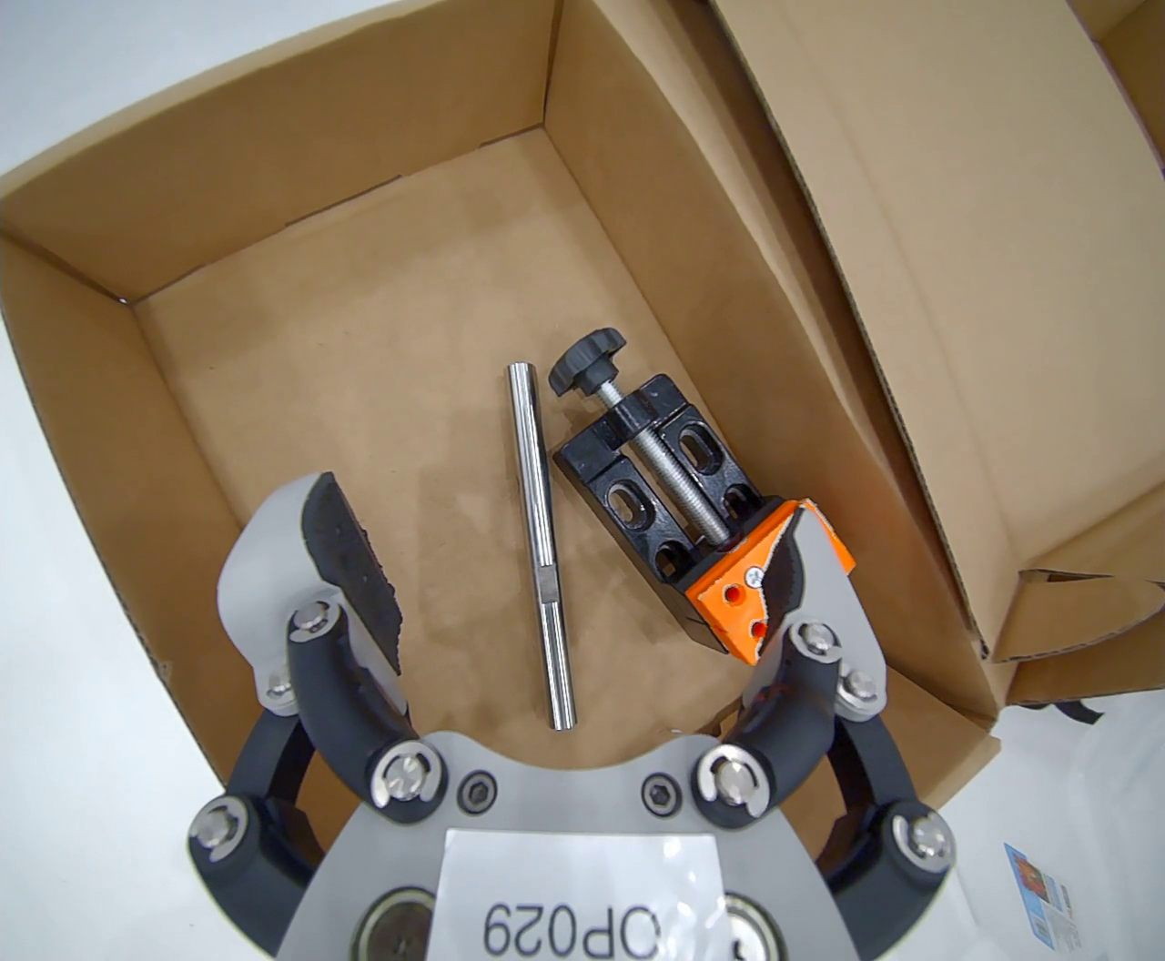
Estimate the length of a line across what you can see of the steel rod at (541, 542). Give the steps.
Physical size ≈ 15.2 cm
Edge pixels: (520, 363), (565, 730)
Size in pixels = √((565 - 520)² + (730 - 363)²) = 370 px
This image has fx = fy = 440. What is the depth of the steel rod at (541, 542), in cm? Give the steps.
Distance from the camera = focal length · physical size / size in pixels = 440 · 15.2 / 370 = 18.1 cm
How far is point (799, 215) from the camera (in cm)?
14.3
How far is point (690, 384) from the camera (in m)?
0.208
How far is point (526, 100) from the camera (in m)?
0.189
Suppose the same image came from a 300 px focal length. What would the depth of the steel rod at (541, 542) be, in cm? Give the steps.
Distance from the camera = focal length · physical size / size in pixels = 300 · 15.2 / 370 = 12.3 cm
